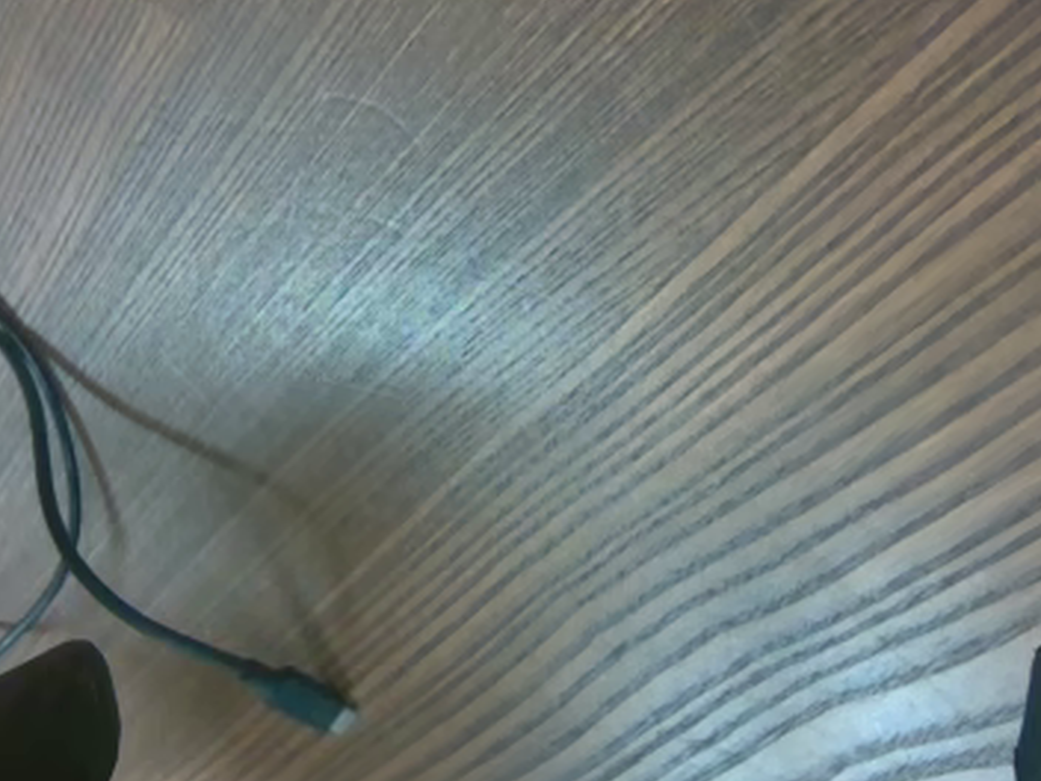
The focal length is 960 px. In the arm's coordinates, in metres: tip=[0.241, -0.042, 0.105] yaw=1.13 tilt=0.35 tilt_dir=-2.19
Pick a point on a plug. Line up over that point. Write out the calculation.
Plug: at (291, 690)
Where the gripper would land: (776, 319)
Gap right in the picture ≈ -0.139 m
Gap up in the picture ≈ -0.139 m
Picture right, in the arm's axes = (cos(yaw), sin(yaw)) = (cos(1.13), sin(1.13)) = (0.427, 0.904)
Picture up, in the arm's axes = (-sin(yaw), cos(yaw)) = (-0.904, 0.427)
Move = gap right · picture right + gap up · picture up = -0.139 · (0.427, 0.904) + (-0.139) · (-0.904, 0.427) = (0.066, -0.185) m
Target = tip + move = (0.241, -0.042) + (0.066, -0.185) = (0.307, -0.227) m
Length of the move = √(0.066² + (-0.185)²) = 0.196 m
Lined up to begin with (within 0.02 m)? 0.196 ≥ 0.02, so no
